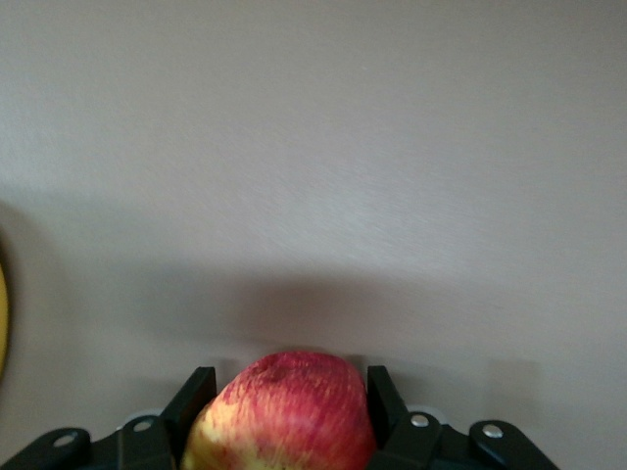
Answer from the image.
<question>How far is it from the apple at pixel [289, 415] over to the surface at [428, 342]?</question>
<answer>Roughly 83 millimetres in a straight line.</answer>
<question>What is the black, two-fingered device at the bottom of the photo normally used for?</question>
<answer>It is normally used for grasping and holding objects.</answer>
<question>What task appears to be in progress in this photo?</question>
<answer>A gripper appears to be grasping or holding a piece of fruit.</answer>
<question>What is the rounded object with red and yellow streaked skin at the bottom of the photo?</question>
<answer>An apple.</answer>
